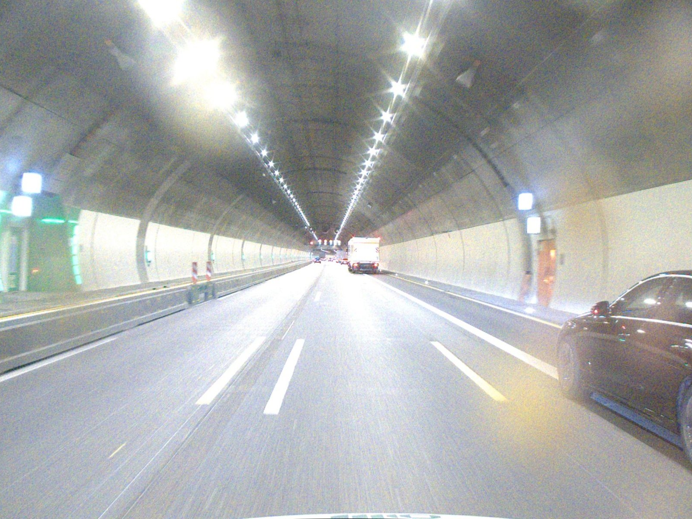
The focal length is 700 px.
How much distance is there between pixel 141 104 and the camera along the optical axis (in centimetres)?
2372

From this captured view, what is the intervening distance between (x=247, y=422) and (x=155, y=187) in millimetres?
28335

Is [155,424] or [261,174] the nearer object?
[155,424]

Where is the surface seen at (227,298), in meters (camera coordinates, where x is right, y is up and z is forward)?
(-4.34, -1.37, 25.59)

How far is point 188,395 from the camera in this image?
25.6 feet

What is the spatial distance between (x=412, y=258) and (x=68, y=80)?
46071 millimetres

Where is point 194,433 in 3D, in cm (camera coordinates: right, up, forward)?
(-134, -146, 618)

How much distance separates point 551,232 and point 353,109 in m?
12.2

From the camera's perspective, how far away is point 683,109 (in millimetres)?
12640

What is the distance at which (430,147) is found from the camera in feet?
102

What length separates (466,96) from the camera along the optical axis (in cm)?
2186

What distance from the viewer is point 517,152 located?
22.1 meters

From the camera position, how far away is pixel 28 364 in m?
9.77

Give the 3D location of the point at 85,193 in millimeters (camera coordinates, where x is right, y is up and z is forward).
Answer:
(-9606, 2337, 25771)

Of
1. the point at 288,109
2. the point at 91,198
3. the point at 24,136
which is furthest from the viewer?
the point at 288,109

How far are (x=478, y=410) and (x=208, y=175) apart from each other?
114 ft

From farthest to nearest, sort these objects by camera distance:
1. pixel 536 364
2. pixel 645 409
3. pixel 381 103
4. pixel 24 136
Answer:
pixel 381 103, pixel 24 136, pixel 536 364, pixel 645 409

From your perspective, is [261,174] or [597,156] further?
[261,174]

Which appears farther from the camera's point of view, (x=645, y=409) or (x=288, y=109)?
(x=288, y=109)

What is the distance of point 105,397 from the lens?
7659 millimetres

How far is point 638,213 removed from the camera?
53.4 ft

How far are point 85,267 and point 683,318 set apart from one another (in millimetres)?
24867

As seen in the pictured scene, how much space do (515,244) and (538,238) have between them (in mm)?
3160
